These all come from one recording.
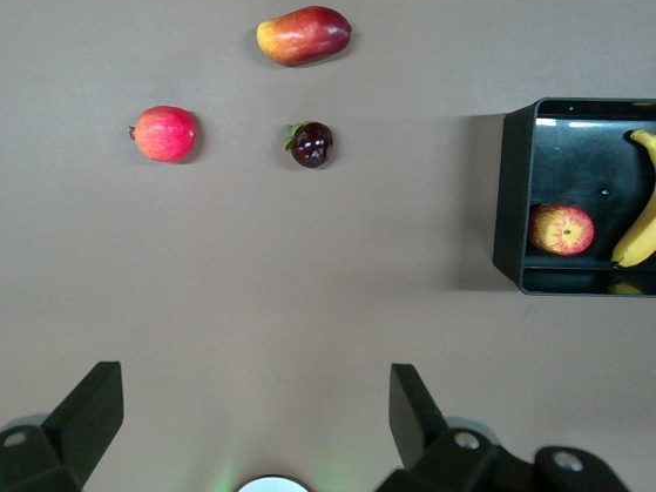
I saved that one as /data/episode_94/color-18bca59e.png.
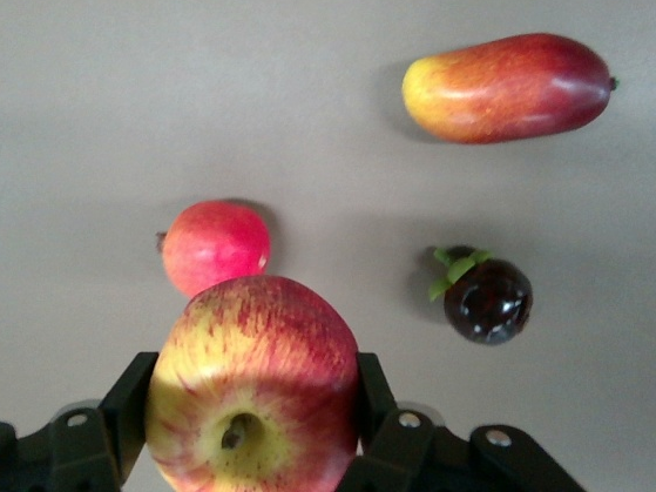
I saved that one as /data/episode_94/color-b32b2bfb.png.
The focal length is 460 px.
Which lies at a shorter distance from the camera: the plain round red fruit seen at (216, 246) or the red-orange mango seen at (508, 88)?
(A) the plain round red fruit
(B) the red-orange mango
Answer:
B
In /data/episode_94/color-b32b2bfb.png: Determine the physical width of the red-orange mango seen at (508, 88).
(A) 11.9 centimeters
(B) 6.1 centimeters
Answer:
B
